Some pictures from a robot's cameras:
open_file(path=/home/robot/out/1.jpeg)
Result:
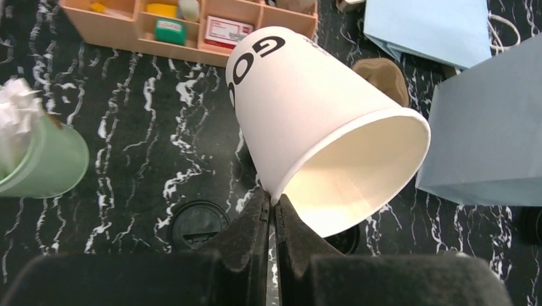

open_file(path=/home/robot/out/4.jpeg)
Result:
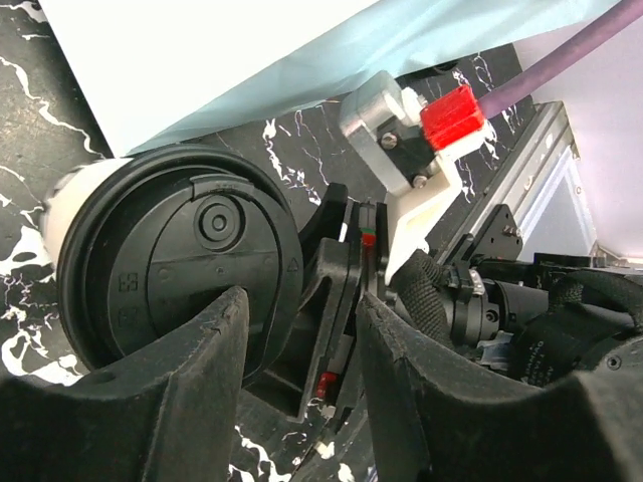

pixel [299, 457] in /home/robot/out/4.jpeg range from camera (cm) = 33.0
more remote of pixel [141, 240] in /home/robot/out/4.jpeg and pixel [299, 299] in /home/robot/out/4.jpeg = pixel [299, 299] in /home/robot/out/4.jpeg
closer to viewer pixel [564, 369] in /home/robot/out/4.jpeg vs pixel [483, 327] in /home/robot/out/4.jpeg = pixel [564, 369] in /home/robot/out/4.jpeg
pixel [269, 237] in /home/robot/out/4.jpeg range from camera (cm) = 15.6
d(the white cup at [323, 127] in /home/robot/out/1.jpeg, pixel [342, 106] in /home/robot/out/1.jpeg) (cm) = 1.2
